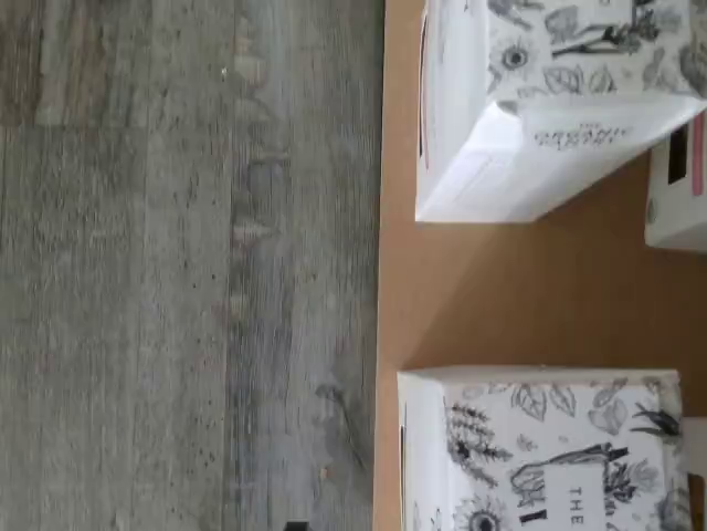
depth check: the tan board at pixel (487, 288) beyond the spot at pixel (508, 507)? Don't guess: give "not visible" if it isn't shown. yep
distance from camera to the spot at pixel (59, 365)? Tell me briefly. 16.3 inches, roughly.
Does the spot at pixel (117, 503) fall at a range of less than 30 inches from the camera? yep
